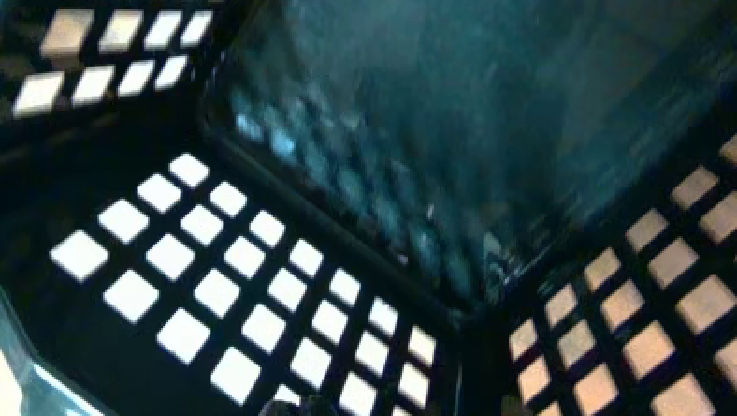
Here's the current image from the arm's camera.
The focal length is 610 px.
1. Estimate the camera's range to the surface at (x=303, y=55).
roughly 155 mm
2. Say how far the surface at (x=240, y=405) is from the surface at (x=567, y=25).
roughly 110 mm
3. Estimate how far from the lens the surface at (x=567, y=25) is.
roughly 146 mm
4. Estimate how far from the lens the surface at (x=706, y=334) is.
roughly 116 mm
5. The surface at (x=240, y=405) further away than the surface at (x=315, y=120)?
no
